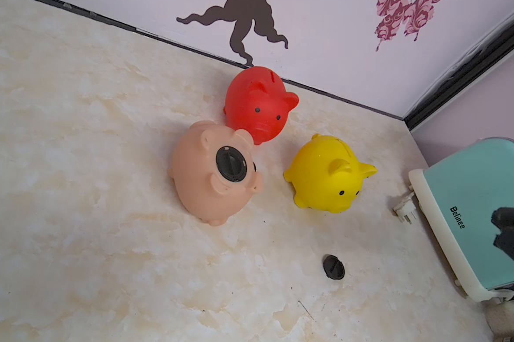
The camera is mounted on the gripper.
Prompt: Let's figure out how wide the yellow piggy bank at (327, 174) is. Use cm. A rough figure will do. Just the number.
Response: 11

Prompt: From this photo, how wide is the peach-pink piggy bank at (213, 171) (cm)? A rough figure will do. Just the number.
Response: 11

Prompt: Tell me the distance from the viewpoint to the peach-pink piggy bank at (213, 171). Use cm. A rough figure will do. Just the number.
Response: 33

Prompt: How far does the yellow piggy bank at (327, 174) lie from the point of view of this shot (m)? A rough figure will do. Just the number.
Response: 0.44

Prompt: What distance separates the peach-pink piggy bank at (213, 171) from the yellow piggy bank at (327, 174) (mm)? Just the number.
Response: 199

